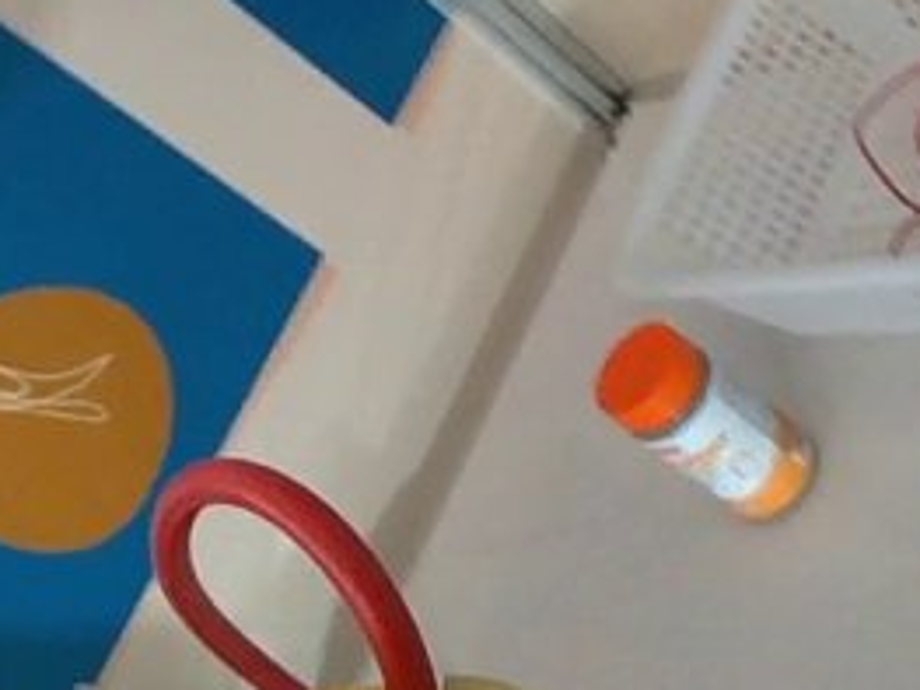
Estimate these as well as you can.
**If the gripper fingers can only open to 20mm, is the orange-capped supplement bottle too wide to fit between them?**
yes

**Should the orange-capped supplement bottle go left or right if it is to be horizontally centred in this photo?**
left

